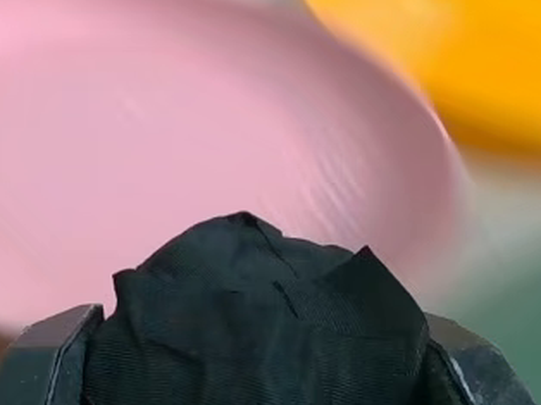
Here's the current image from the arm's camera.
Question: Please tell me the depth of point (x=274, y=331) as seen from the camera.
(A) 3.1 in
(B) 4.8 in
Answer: A

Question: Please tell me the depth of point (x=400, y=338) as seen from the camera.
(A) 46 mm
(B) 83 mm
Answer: B

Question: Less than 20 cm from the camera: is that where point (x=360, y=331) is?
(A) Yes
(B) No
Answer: A

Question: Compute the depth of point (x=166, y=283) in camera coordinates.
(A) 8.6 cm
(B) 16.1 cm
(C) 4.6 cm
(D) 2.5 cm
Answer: A

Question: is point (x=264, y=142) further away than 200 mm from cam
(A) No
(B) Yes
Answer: B

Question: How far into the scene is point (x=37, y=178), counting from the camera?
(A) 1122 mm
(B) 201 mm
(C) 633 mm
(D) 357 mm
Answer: B

